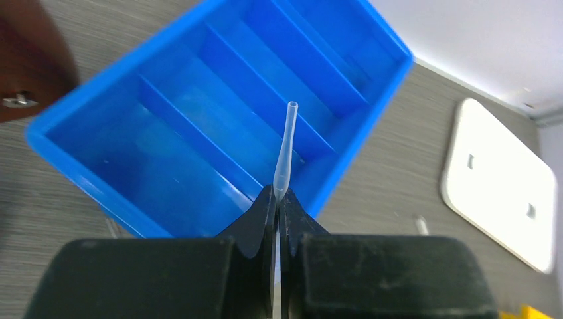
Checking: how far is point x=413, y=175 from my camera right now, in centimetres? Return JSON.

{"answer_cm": 43.3}

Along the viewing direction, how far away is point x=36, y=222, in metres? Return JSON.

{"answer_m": 0.235}

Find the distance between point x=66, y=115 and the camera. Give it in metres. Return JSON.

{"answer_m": 0.187}

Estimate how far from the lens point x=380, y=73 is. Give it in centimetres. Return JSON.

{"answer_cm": 39.0}

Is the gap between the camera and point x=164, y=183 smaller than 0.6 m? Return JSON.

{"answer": true}

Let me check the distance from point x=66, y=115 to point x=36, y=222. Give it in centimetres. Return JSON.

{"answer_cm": 11.2}

